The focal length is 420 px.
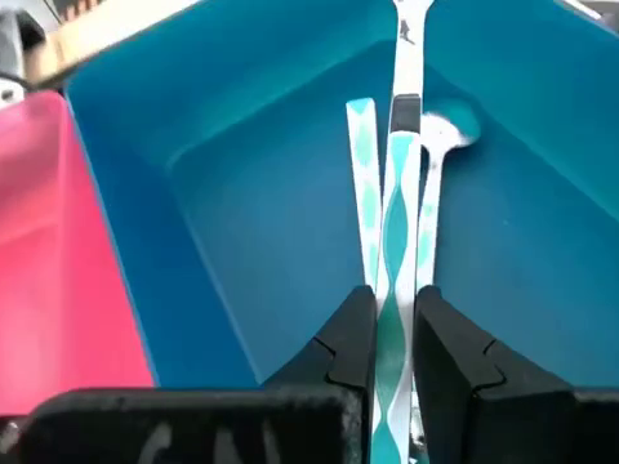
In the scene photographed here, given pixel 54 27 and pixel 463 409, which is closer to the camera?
pixel 463 409

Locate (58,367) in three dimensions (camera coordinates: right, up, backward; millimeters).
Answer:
(-118, -65, -208)

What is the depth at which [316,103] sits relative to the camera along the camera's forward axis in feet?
0.839

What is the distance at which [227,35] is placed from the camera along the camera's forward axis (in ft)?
0.753

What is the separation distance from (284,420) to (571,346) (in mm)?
156

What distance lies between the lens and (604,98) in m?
0.148

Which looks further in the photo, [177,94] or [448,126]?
[177,94]

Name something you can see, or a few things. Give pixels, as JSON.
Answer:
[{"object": "turquoise-handled spoon", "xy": [388, 181]}]

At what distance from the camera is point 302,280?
19.8cm

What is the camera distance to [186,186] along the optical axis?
0.818 feet

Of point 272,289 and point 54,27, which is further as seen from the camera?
point 54,27

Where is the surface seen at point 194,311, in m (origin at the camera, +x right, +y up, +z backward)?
(-0.046, -0.032, -0.171)

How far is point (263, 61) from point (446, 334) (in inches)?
8.51

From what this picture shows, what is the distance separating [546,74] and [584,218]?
0.211ft

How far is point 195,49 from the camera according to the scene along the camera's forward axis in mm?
227

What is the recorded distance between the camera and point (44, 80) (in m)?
0.314

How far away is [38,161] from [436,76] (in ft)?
0.768

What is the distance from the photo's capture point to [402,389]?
0.089 m
